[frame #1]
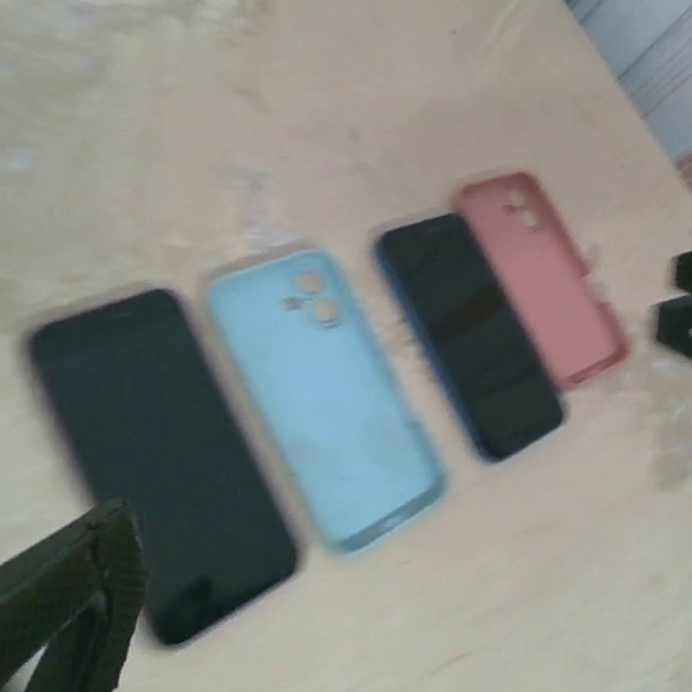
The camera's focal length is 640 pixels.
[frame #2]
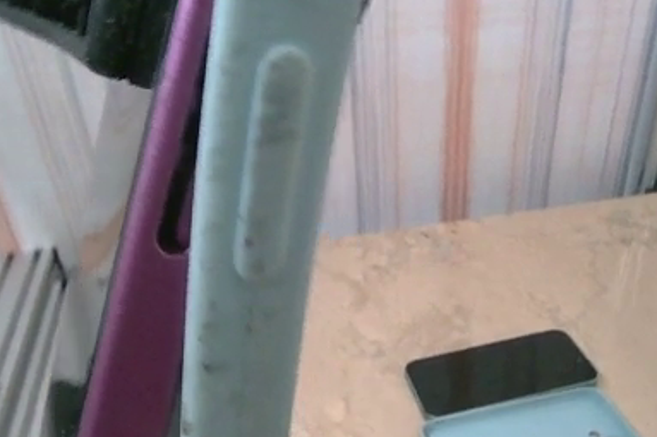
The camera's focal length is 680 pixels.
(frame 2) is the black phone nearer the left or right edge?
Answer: right
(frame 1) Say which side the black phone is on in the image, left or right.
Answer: left
